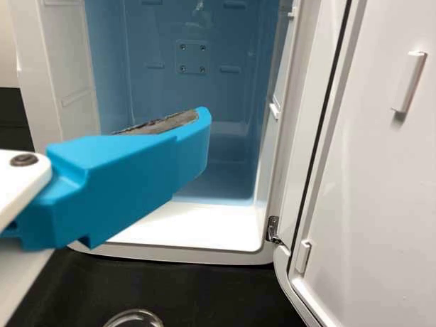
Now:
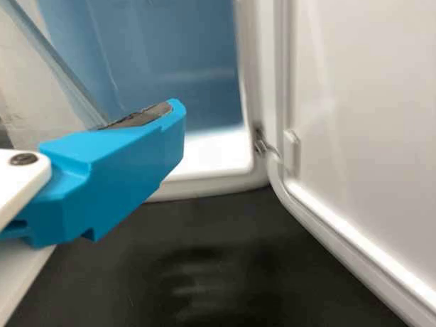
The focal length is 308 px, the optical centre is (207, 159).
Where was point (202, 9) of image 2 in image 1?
[230, 87]
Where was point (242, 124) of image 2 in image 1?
[250, 197]
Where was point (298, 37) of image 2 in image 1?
[330, 176]
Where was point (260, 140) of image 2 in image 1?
[273, 230]
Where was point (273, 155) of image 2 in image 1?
[283, 249]
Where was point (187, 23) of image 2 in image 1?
[214, 95]
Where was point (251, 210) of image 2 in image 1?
[254, 291]
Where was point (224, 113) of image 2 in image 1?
[233, 180]
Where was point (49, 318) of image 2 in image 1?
out of view
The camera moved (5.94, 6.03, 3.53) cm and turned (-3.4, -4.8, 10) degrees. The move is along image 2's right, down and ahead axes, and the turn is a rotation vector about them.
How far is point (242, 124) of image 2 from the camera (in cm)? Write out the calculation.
Same point in image 1: (250, 197)
Lens distortion: small
With the camera's turn undone = (250, 197) rotated by (3.4, 4.8, -10) degrees = (281, 169)
Shift in y = 169 − 124 = 45 px
Pixels from centre = 169 − 159 = 10 px
Depth = (focal length × move down − pixels from centre × move ahead) / shift = (308 × 6.03 − 10 × 3.53) / 45 = (1857.24 − 35.3) / 45 = 1821.94 / 45 = 40.5 cm
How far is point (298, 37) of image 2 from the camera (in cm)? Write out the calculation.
Same point in image 1: (330, 176)
Lens distortion: small
With the camera's turn undone = (330, 176) rotated by (3.4, 4.8, -10) degrees = (361, 133)
Shift in y = 133 − 37 = 96 px
Pixels from centre = 133 − 159 = -26 px
Depth = (focal length × move down − pixels from centre × move ahead) / shift = (308 × 6.03 − (-26) × 3.53) / 96 = (1857.24 − (-91.78)) / 96 = 1949.02 / 96 = 20.3 cm
